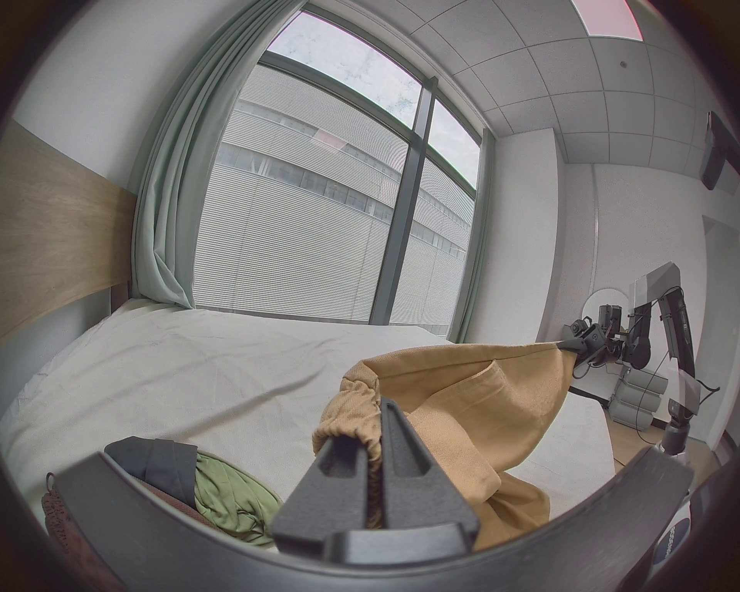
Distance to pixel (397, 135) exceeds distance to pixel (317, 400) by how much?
Roughly 3.2 ft.
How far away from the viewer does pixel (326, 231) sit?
Roughly 4.1 ft.
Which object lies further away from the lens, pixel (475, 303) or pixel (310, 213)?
Pixel (475, 303).
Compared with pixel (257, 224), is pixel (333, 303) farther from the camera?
Yes.
